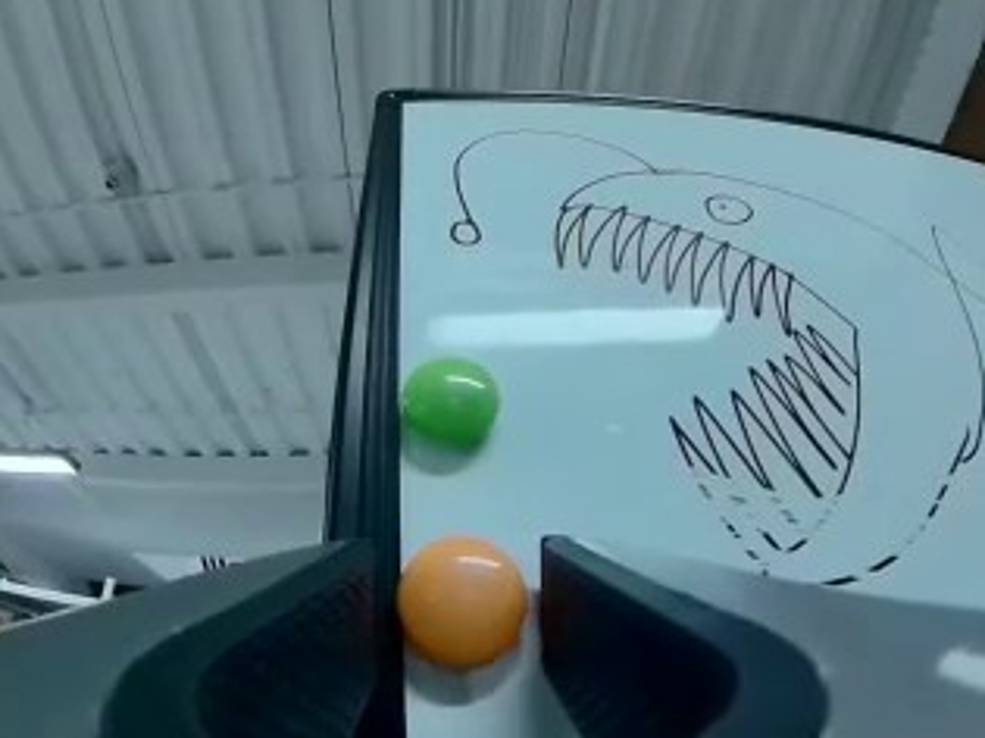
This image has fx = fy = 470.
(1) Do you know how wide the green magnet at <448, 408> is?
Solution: 2.9 cm
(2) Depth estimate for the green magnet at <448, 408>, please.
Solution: 13.7 cm
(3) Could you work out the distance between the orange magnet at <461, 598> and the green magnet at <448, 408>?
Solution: 5.3 cm
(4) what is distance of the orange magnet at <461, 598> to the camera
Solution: 10.8 cm
